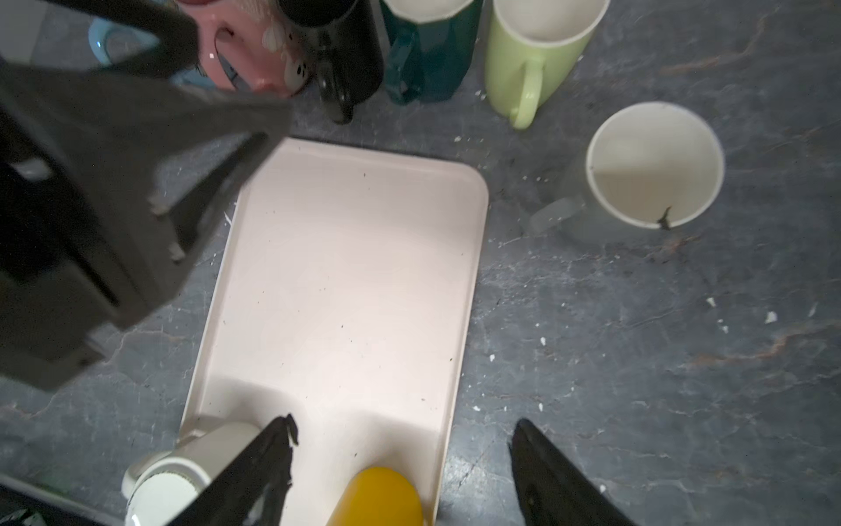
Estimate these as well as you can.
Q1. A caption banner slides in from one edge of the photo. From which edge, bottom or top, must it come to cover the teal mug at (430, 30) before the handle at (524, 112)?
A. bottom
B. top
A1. B.

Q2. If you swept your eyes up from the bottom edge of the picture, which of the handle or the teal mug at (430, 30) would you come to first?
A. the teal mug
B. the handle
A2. B.

